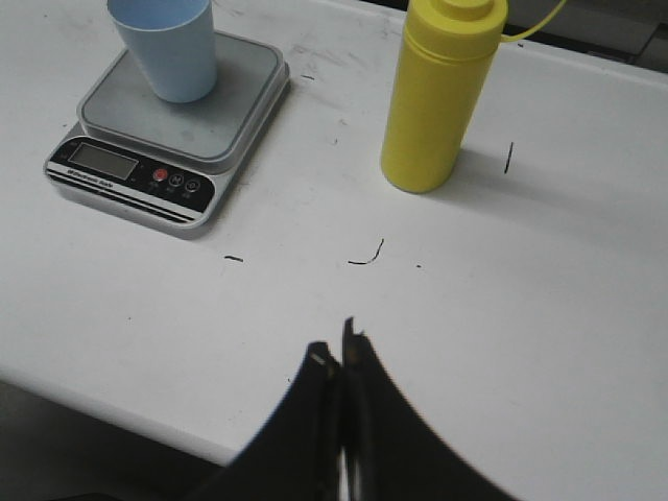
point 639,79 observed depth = 53.0 centimeters.
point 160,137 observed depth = 42.6 centimeters.
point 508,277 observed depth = 41.3 centimeters.
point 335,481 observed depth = 6.4 centimeters.
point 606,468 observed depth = 34.2 centimeters.
